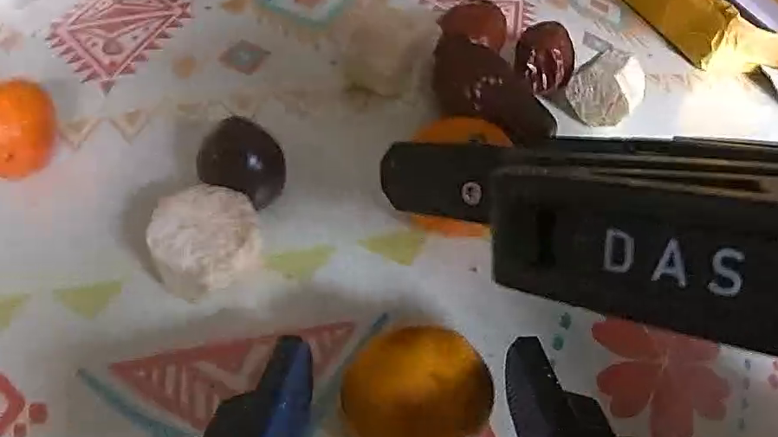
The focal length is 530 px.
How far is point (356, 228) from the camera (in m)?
0.16
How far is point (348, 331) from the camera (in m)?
0.13
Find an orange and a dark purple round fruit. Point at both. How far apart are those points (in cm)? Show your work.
Orange: at (15, 114), depth ≈ 12.3 cm
Dark purple round fruit: at (236, 157), depth ≈ 13.7 cm
Gap across the image ≈ 7.1 cm
Depth gap = 13.7 - 12.3 = 1.4 cm
Straight-line distance = √(gap across the image² + depth gap²) = √(7.1² + 1.4²) = 7.2 cm
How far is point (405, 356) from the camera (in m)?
0.11
